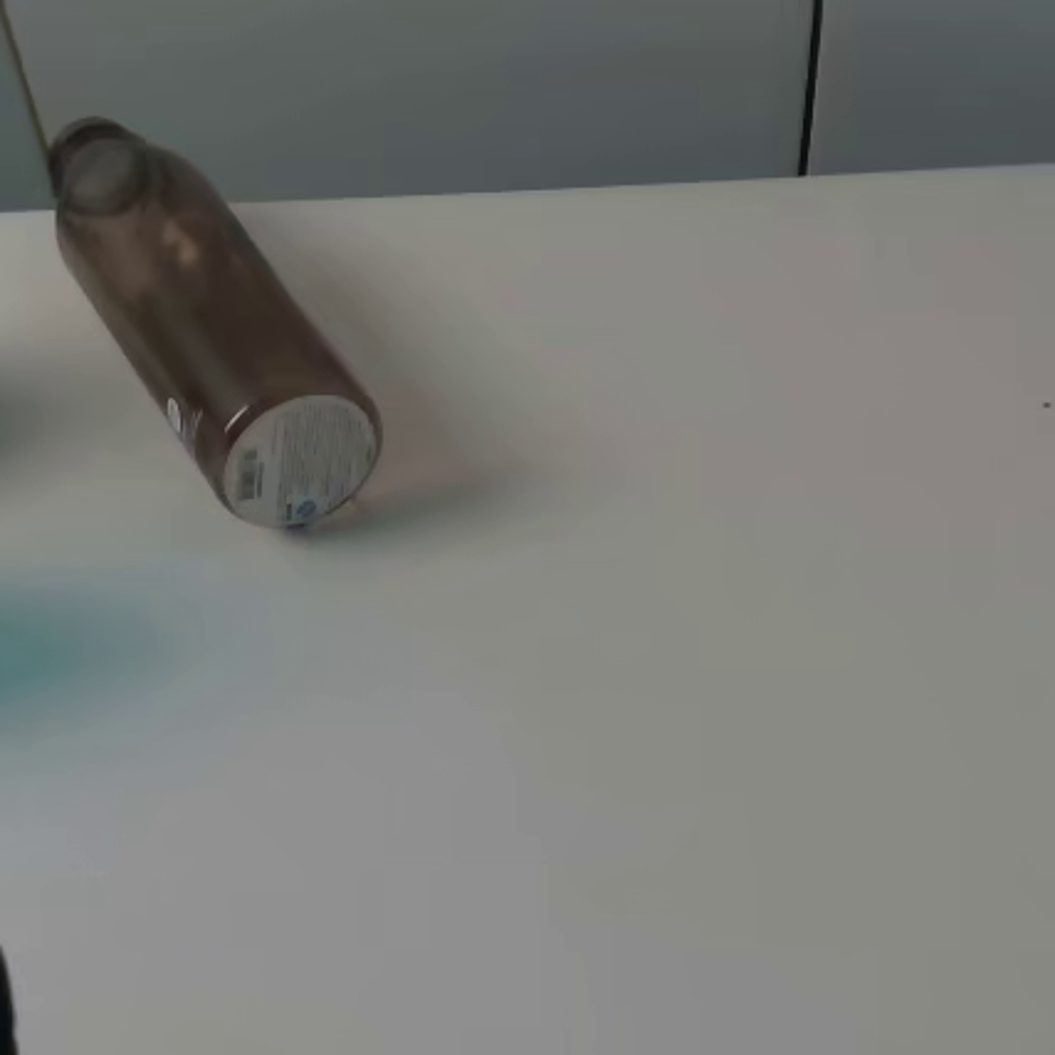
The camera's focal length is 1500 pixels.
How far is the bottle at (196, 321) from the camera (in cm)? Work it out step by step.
Actual size ≈ 5.7 cm
Edges: (135, 367), (270, 267)
Size in pixels = √((270 − 135)² + (367 − 267)²) = 168 px
Depth = focal length × actual size / size in pixels = 1500 × 5.7 / 168 = 50.9 cm
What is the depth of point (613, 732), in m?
0.458
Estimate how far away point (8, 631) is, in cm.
48.6
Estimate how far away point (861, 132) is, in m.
0.757
